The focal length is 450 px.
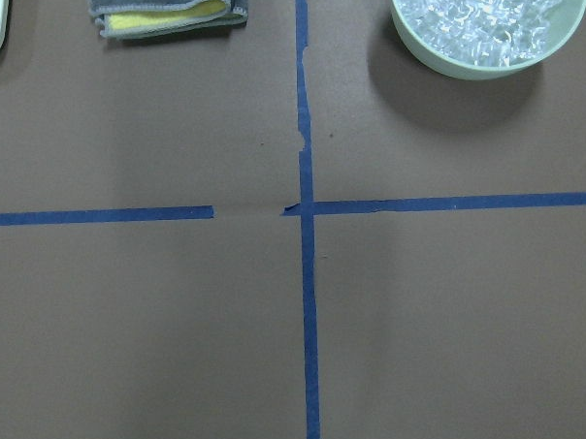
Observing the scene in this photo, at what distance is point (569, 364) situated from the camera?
0.325 m

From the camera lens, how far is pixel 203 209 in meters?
0.344

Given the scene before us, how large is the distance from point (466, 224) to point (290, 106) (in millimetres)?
163

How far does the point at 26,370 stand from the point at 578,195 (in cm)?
43.4

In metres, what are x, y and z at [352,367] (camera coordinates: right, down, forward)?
(0.043, 0.108, 0.327)

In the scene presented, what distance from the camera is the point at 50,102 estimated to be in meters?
0.357

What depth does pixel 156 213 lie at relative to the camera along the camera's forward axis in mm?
344

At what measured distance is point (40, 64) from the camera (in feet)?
1.187

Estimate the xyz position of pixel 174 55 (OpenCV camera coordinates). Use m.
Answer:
(-0.096, -0.132, 0.361)

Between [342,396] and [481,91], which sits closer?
[342,396]

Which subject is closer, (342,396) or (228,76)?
(342,396)

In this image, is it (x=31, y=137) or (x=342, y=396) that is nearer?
(x=342, y=396)

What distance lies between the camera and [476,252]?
13.25 inches

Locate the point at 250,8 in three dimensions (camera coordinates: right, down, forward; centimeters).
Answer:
(-3.4, -17.3, 36.6)

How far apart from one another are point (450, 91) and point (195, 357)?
0.282 metres

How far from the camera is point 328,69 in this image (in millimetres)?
357

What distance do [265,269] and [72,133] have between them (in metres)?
0.188

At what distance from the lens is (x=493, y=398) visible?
0.323m

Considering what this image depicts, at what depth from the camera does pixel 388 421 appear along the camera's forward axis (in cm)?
32.2

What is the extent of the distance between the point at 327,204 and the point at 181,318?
0.139 metres
